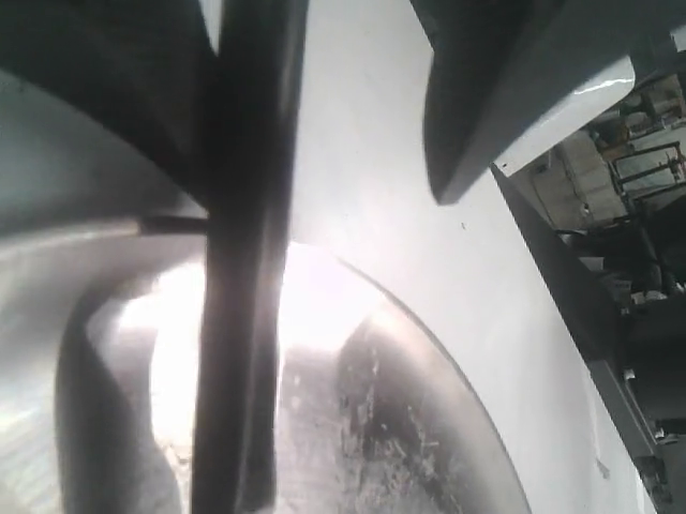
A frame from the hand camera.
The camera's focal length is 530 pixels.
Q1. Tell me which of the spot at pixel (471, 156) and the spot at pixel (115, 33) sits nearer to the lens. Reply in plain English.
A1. Of the spot at pixel (471, 156) and the spot at pixel (115, 33), nearest the camera position is the spot at pixel (115, 33).

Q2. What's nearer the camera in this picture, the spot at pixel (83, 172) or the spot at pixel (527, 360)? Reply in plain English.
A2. The spot at pixel (83, 172) and the spot at pixel (527, 360) differ in depth, and the closer of them is the spot at pixel (83, 172).

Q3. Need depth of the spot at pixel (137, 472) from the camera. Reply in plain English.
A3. Measured from the camera, the spot at pixel (137, 472) is 0.090 meters away.

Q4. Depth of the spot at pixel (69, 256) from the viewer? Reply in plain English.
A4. From the lens, the spot at pixel (69, 256) is about 0.086 meters away.

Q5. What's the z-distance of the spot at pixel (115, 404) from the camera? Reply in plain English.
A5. The estimated depth of the spot at pixel (115, 404) from the camera is 0.089 meters.

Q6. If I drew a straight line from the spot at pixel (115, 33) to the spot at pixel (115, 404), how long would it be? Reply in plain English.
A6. The spot at pixel (115, 33) and the spot at pixel (115, 404) sit about 0.058 meters from each other.

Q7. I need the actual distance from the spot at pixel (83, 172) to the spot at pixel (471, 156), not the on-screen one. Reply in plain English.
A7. The distance from the spot at pixel (83, 172) to the spot at pixel (471, 156) is 0.072 meters.

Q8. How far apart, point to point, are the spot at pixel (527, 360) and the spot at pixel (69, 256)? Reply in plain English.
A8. The straight-line distance between the spot at pixel (527, 360) and the spot at pixel (69, 256) is 0.234 meters.

